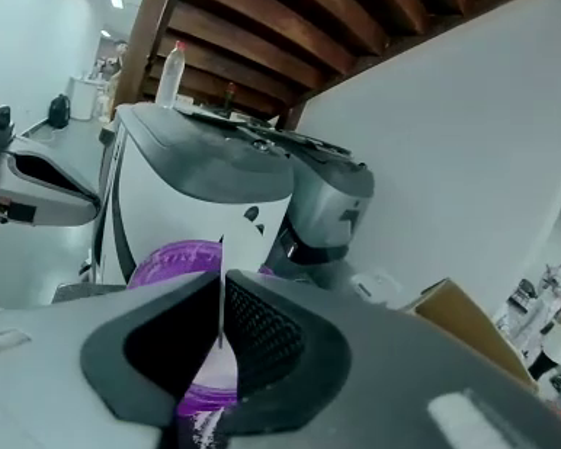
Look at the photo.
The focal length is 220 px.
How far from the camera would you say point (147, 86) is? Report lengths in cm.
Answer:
113.1 cm from the camera.
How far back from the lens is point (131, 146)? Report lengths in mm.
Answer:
I'd say 426 mm.
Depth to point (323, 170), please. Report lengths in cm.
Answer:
Around 92.8 cm.
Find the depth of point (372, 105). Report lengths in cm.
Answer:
Point (372, 105) sits about 119.7 cm away.
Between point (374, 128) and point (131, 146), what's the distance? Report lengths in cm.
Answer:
~127.9 cm
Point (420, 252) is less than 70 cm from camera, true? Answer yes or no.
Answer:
No.
